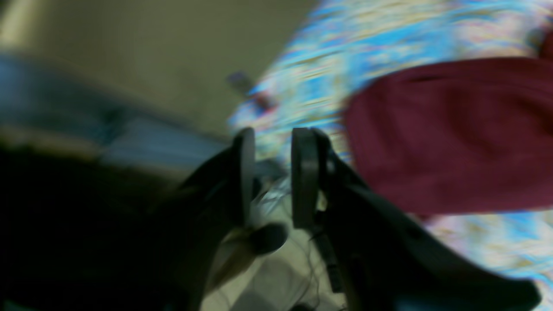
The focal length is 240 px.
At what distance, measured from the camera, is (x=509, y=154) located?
21.7 cm

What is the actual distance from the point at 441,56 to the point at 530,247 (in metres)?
0.199

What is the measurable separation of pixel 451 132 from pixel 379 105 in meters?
0.076

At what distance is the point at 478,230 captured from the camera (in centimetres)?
21.8

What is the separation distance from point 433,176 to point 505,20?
17.5 cm

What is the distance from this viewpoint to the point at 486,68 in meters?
0.233

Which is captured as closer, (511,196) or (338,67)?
(511,196)

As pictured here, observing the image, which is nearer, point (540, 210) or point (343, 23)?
point (540, 210)

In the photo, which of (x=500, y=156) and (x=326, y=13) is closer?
(x=500, y=156)

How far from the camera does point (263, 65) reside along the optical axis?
12.74 inches

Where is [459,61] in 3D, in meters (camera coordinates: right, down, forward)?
(0.186, -0.100, 0.243)

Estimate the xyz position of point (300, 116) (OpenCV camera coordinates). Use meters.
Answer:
(0.025, -0.050, 0.292)

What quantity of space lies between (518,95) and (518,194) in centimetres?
9.4

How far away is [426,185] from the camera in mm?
236

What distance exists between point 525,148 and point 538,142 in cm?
1.2

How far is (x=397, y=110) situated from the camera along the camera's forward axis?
0.836ft

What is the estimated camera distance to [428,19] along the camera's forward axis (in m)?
0.258

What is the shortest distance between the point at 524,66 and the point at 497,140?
0.252 feet

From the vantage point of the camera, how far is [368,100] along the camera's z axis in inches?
10.49

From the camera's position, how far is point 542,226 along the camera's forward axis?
20.2 centimetres

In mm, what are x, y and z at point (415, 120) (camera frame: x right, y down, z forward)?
(142, -39, 247)
